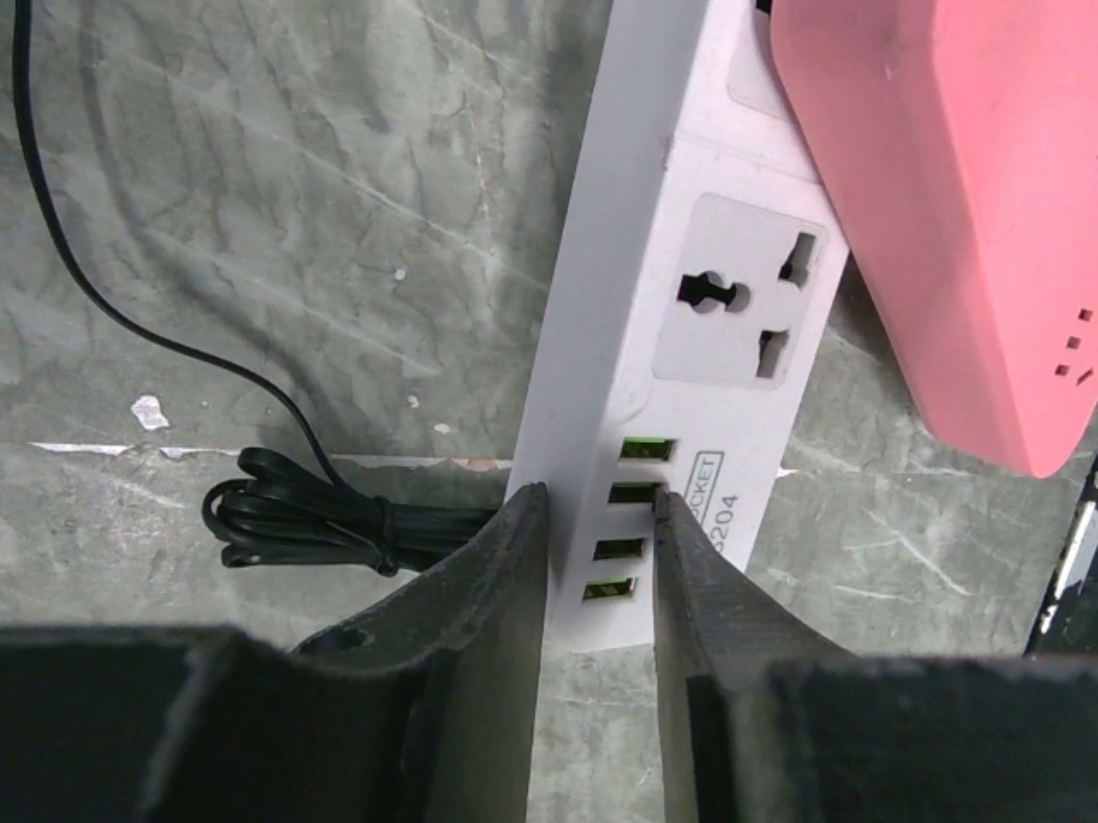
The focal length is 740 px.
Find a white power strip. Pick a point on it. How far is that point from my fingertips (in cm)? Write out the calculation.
Where the fingertips would meet: pixel (602, 503), depth ≈ 14.9 cm
White power strip: pixel (702, 249), depth ≈ 12.8 cm
Ahead = object depth − fingertip depth = 12.8 − 14.9 = -2.1 cm
Right of the fingertips ≈ 1.8 cm
Down from the fingertips ≈ -4.6 cm
Total distance = √(ahead² + right² + down²) = √((-2.1)² + 1.8² + (-4.6)²) = 5.4 cm
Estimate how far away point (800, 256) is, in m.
0.144
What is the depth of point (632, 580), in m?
0.154
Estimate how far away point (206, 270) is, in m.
0.149
